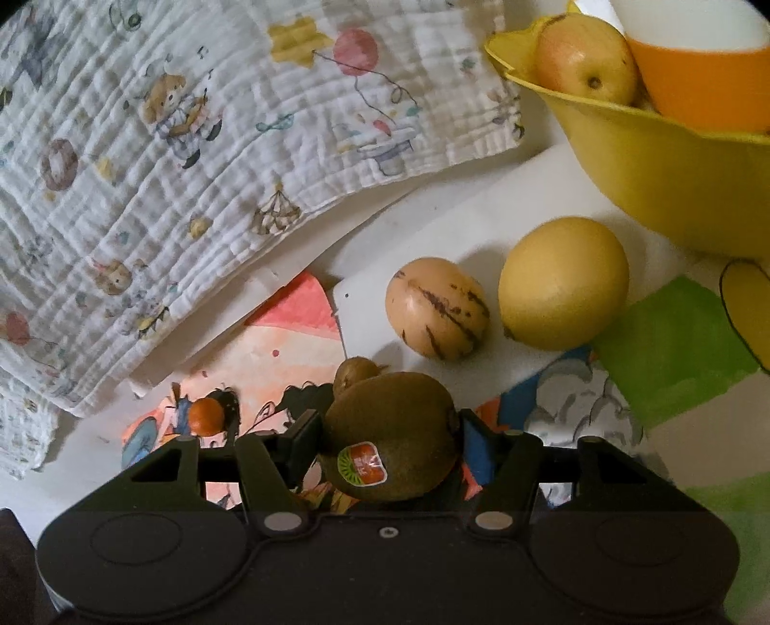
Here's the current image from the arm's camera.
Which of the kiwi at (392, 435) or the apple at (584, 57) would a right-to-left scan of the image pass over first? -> the apple
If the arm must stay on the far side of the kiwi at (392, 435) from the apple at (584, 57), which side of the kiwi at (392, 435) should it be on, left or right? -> left
